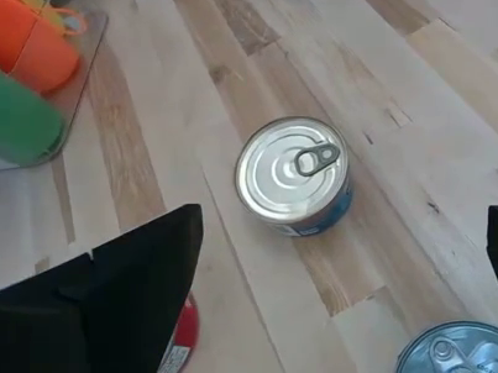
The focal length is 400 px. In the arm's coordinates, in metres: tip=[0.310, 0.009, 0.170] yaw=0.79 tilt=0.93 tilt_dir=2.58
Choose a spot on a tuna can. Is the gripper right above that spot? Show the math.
Tuna can: at (291, 169)
Going straight down, the gripper lands at: (404, 320)
Error right in the image ≈ -0.066 m
Error up in the image ≈ 0.099 m
Image right, in the arm's axes = (cos(yaw), sin(yaw)) = (cos(0.79), sin(0.79)) = (0.704, 0.710)
Image up, in the arm's axes = (-sin(yaw), cos(yaw)) = (-0.710, 0.704)
Move = error right × image right + error up × image up = -0.066 × (0.704, 0.710) + 0.099 × (-0.710, 0.704) = (-0.117, 0.023) m
Goal = tip + move = (0.310, 0.009) + (-0.117, 0.023) = (0.193, 0.032) m
Length of the move = √((-0.117)² + 0.023²) = 0.119 m
Lined up (within 0.02 m)? 0.119 ≥ 0.02, so no
